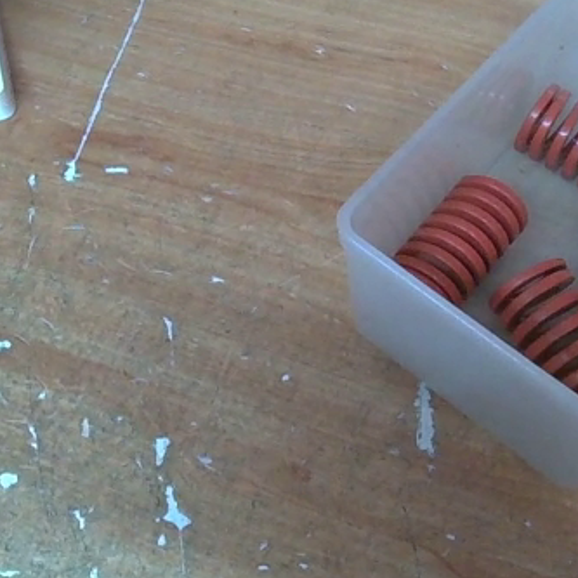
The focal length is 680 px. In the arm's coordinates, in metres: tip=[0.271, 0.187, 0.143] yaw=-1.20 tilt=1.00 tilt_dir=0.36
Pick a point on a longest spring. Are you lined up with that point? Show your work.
Longest spring: pixel (552, 320)
Spot straight below the gripper: (289, 575)
Gap right in the image ≈ 0.086 m
Gap up in the image ≈ 0.075 m
Image right, in the arm's axes = (cos(yaw), sin(yaw)) = (cos(-1.20), sin(-1.20)) = (0.362, -0.932)
Image up, in the arm's axes = (-sin(yaw), cos(yaw)) = (0.932, 0.362)
Move = gap right * image right + gap up * image up = 0.086 * (0.362, -0.932) + 0.075 * (0.932, 0.362) = (0.101, -0.053) m
Goal = tip + move = (0.271, 0.187) + (0.101, -0.053) = (0.372, 0.134) m
Distance to move = sqrt(0.101^2 + (-0.053)^2) = 0.114 m
Lined up (within 0.02 m)? 0.114 >= 0.02, so no
